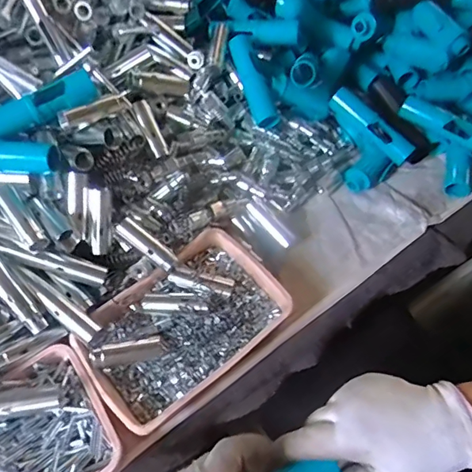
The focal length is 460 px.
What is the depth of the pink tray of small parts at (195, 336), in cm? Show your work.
Edges: (99, 392), (259, 260)
True size ≈ 21.8 cm
Size in pixels = sqrt((259 - 99)^2 + (392 - 260)^2) = 207 px
Depth = focal length * true size / size in pixels = 460 * 21.8 / 207 = 48.4 cm
